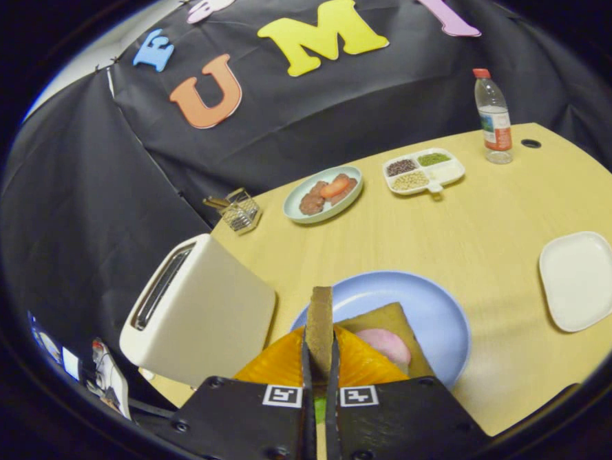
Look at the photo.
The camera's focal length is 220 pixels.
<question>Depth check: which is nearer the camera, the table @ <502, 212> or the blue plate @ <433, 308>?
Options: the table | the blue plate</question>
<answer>the blue plate</answer>
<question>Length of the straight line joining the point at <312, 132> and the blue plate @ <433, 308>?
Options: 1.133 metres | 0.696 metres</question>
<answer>0.696 metres</answer>
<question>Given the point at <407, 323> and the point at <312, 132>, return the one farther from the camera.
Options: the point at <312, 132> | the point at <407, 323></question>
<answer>the point at <312, 132></answer>
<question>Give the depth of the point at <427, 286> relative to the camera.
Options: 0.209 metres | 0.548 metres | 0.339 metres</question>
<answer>0.209 metres</answer>
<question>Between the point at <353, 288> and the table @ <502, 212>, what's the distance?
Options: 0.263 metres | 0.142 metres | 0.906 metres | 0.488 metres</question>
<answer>0.263 metres</answer>
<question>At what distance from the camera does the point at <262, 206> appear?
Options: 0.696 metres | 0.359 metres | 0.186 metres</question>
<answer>0.696 metres</answer>
